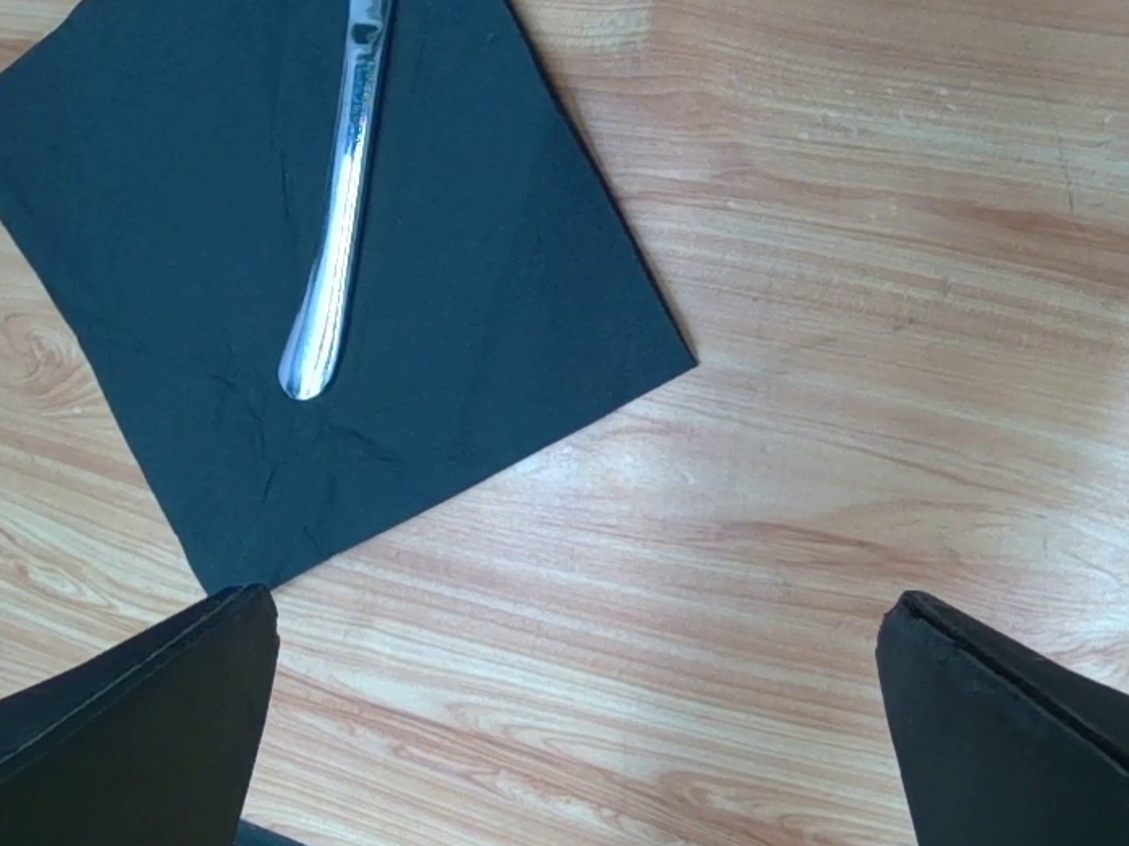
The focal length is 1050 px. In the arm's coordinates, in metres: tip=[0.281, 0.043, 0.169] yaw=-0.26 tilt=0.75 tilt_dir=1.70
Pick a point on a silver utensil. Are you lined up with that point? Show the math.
Silver utensil: at (342, 154)
Where the gripper would land, going straight down: (766, 445)
Error right in the image: about -0.131 m
Error up in the image: about 0.085 m
Image right, in the arm's axes = (cos(yaw), sin(yaw)) = (cos(-0.26), sin(-0.26)) = (0.966, -0.257)
Image up, in the arm's axes = (-sin(yaw), cos(yaw)) = (0.257, 0.966)
Move = error right * image right + error up * image up = -0.131 * (0.966, -0.257) + 0.085 * (0.257, 0.966) = (-0.105, 0.116) m
Target = tip + move = (0.281, 0.043) + (-0.105, 0.116) = (0.176, 0.159) m
Length of the move = sqrt((-0.105)^2 + 0.116^2) = 0.156 m
Lined up (within 0.02 m)? 0.156 >= 0.02, so no
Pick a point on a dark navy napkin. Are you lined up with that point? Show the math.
Dark navy napkin: at (162, 154)
Where the gripper would land, going straight down: (766, 445)
Error right in the image: about -0.201 m
Error up in the image: about 0.089 m
Image right, in the arm's axes = (cos(yaw), sin(yaw)) = (cos(-0.26), sin(-0.26)) = (0.966, -0.257)
Image up, in the arm's axes = (-sin(yaw), cos(yaw)) = (0.257, 0.966)
Move = error right * image right + error up * image up = -0.201 * (0.966, -0.257) + 0.089 * (0.257, 0.966) = (-0.171, 0.138) m
Target = tip + move = (0.281, 0.043) + (-0.171, 0.138) = (0.110, 0.181) m
Length of the move = sqrt((-0.171)^2 + 0.138^2) = 0.220 m
Lined up (within 0.02 m)? 0.220 >= 0.02, so no
